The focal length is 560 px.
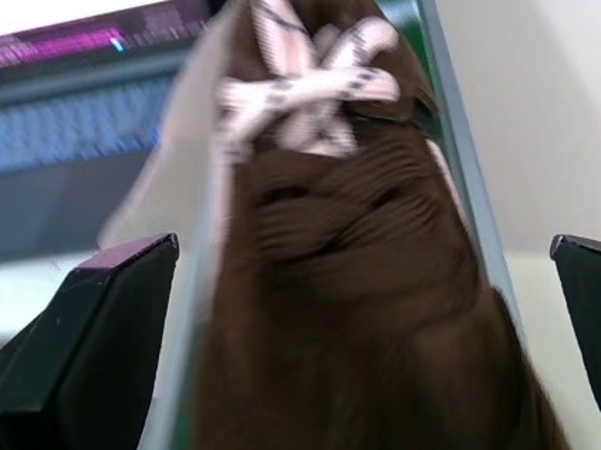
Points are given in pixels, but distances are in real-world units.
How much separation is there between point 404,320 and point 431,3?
17.4 centimetres

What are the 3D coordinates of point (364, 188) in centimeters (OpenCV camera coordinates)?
(1.6, -0.9, 13.9)

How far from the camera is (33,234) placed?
1.430 ft

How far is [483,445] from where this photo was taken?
103 mm

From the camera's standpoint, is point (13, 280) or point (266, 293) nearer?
point (266, 293)

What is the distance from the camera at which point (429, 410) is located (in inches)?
4.14

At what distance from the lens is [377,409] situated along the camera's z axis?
0.343 ft

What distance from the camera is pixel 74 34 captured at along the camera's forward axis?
529mm

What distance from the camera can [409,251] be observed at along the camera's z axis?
130 millimetres

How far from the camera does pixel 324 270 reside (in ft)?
0.426

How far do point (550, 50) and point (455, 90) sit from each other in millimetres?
168

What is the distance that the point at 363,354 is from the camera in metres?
0.114

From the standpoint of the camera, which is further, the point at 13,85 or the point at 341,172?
the point at 13,85

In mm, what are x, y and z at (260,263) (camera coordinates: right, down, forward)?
(-9, 9, 133)

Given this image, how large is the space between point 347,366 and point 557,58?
0.278m

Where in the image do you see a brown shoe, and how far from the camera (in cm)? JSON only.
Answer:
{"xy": [357, 313], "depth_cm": 12.0}

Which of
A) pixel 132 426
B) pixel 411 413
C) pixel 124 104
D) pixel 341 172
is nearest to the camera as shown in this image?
pixel 132 426
